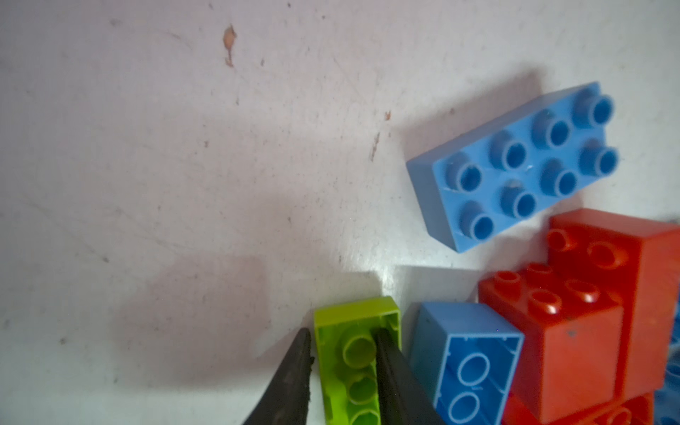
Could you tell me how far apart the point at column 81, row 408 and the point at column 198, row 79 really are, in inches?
4.7in.
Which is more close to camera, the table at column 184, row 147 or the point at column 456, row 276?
The table at column 184, row 147.
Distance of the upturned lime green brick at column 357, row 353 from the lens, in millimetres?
90mm.
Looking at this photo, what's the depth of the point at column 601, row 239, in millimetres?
89mm.
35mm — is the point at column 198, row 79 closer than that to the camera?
No.
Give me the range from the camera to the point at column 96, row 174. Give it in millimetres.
75mm.
